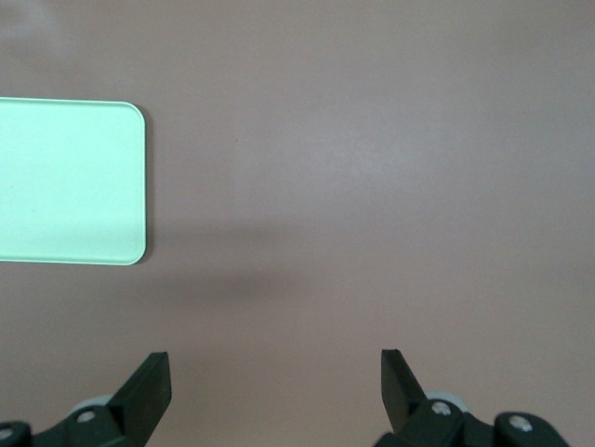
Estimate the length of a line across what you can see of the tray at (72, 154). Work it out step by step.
Real size ≈ 26.6 cm
Edges: (72, 101), (72, 263)
Size in the image = 263 − 101 = 162 px
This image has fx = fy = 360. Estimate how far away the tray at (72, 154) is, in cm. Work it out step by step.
Depth = focal length × real size ÷ size in the image = 360 × 26.6 ÷ 162 = 59.1 cm
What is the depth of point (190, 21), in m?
0.567
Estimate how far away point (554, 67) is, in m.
0.574
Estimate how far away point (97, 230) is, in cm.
59.7
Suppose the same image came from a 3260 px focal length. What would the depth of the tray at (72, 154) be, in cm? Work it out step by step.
Depth = focal length × real size ÷ size in the image = 3260 × 26.6 ÷ 162 = 535.3 cm
